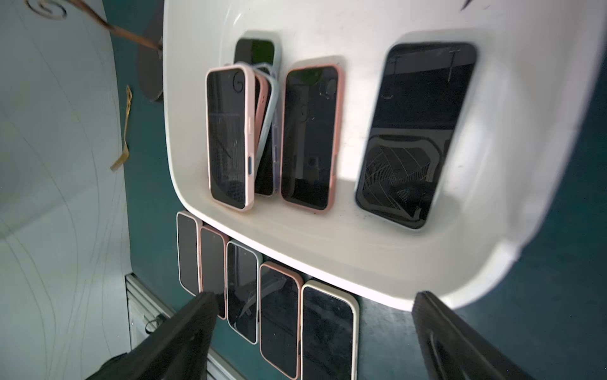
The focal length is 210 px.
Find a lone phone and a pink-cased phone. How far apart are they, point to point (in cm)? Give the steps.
Lone phone: at (417, 134), depth ≈ 19.3 cm
Pink-cased phone: at (310, 136), depth ≈ 24.6 cm
Difference in the image plane ≈ 9.7 cm
Depth difference = 24.6 - 19.3 = 5.3 cm
Straight-line distance = √(difference in the image plane² + depth difference²) = √(9.7² + 5.3²) = 11.1 cm
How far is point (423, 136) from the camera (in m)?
0.191
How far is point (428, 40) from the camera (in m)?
0.187
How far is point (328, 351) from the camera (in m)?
0.262
